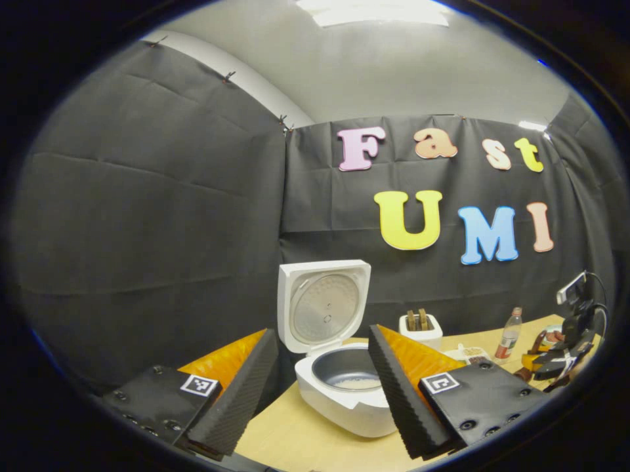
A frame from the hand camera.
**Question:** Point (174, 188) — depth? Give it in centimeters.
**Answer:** 60.4 cm

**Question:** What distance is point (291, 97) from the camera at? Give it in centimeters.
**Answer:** 239.5 cm

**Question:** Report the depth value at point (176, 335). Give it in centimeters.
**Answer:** 53.1 cm

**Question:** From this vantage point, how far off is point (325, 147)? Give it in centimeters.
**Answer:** 121.8 cm

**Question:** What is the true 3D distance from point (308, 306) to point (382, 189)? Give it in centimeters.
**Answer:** 82.3 cm

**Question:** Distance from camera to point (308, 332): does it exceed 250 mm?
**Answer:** Yep

